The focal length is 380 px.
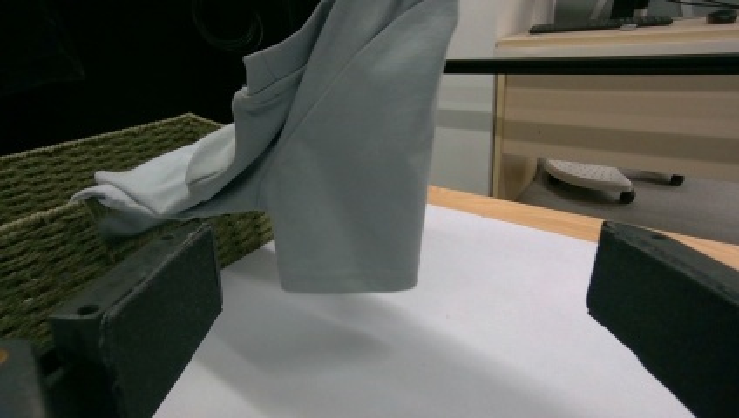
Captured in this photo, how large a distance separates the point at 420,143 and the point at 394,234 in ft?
0.197

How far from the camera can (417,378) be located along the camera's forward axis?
0.847 ft

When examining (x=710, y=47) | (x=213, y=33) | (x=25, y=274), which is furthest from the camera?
(x=213, y=33)

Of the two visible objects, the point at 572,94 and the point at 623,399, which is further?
the point at 572,94

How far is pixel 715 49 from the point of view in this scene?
97.5 cm

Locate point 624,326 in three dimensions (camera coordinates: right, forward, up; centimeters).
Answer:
(5.8, 8.4, -2.6)

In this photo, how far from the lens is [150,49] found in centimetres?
122.0

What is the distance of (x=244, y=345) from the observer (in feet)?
0.979

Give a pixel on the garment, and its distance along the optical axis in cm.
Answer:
[349,147], 22.5 cm

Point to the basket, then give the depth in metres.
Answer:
[53,183], 0.477 metres

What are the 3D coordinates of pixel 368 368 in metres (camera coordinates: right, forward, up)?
(0.000, 0.269, -0.113)

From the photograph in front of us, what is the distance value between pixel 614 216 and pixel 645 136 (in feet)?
1.635

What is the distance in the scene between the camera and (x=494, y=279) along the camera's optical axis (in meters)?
0.348

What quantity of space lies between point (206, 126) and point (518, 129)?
118.4 centimetres

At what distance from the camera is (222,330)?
317mm

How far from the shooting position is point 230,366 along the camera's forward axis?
28.0cm

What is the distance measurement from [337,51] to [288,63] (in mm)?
31

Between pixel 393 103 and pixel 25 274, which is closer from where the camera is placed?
pixel 393 103

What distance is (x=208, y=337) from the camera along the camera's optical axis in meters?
0.309
